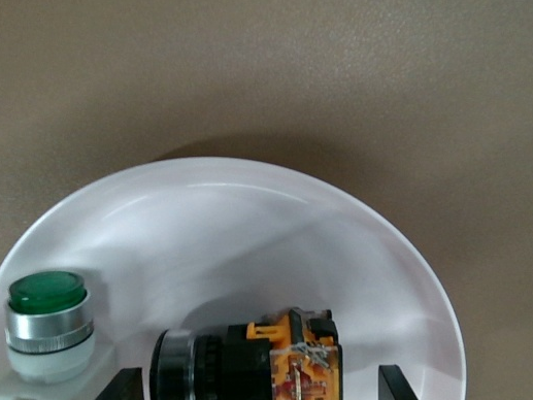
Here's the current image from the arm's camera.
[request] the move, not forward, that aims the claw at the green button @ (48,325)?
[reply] 2.8 in to the left, then 1.2 in up
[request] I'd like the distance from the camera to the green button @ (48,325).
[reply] 5.4 in
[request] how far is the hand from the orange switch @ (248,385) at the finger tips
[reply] 0.8 in
